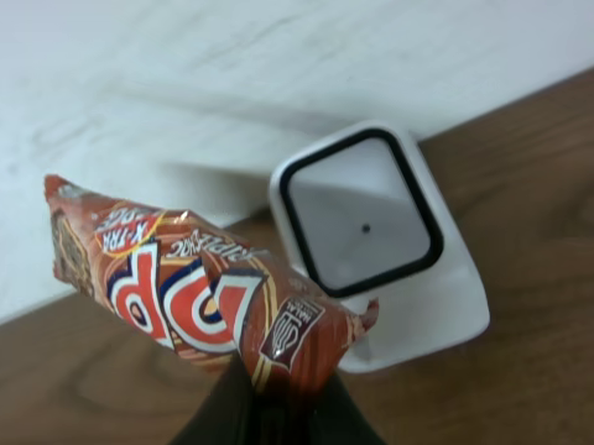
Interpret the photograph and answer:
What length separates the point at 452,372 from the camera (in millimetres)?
230

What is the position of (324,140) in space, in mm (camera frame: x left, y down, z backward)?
(-16, -48, -236)

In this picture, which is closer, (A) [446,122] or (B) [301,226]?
(B) [301,226]

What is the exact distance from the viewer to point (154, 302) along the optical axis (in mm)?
96

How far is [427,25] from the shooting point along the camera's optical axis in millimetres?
247

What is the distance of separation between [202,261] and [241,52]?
18.5cm

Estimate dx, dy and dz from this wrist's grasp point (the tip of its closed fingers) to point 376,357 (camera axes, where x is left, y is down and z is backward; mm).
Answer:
(-51, 43, -135)

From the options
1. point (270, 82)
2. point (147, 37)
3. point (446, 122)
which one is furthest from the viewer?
point (446, 122)

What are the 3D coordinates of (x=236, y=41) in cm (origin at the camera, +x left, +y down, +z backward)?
(3.5, -10.5, -23.1)

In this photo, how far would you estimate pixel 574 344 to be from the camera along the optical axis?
216 millimetres

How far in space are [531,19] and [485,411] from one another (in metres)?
0.235

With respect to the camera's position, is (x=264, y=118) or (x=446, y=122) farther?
(x=446, y=122)

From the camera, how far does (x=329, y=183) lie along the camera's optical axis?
22.4cm

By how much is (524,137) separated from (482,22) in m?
0.084

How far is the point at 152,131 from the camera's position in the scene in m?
0.268

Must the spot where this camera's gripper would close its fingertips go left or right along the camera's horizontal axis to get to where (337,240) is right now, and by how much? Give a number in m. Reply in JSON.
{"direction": "right", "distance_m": 0.028}

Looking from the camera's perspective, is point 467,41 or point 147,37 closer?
point 147,37

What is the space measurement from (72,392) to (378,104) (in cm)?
33.9

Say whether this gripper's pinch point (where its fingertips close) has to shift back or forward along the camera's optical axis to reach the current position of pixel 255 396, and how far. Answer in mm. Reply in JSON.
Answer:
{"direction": "back", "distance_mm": 19}

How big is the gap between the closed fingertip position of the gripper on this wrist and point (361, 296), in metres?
0.116

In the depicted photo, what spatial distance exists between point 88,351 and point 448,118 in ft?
1.173

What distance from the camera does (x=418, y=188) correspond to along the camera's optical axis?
20.8 cm

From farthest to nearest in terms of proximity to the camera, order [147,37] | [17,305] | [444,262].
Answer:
1. [17,305]
2. [147,37]
3. [444,262]

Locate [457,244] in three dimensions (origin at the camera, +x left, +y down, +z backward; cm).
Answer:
(-7.6, 1.0, -19.7)

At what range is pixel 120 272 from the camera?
103 mm

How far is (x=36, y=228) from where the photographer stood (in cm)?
31.8

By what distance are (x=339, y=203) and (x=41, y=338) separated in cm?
33.9
